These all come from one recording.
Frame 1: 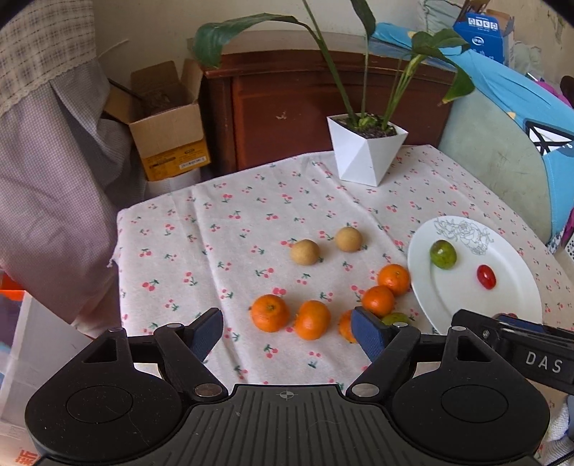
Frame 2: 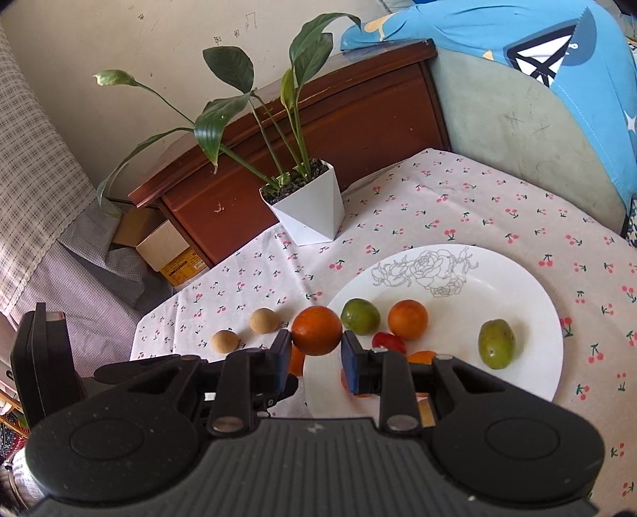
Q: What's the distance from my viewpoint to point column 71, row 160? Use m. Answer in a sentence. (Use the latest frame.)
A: Relative to the camera, point column 71, row 160 sits at a depth of 0.449 metres.
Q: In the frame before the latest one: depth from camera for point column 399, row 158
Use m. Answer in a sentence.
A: The distance from the camera to point column 399, row 158 is 0.426 metres.
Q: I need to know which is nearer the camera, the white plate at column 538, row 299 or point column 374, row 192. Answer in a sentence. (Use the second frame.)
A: Between the white plate at column 538, row 299 and point column 374, row 192, the lens is nearest to the white plate at column 538, row 299.
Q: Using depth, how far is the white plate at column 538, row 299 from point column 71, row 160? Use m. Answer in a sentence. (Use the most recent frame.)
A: A straight line from the white plate at column 538, row 299 to point column 71, row 160 would be 0.790 metres long.
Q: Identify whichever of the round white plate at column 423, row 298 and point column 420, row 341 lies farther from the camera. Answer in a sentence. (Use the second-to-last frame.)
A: Comparing the round white plate at column 423, row 298 with point column 420, row 341, the object at greater depth is the round white plate at column 423, row 298.
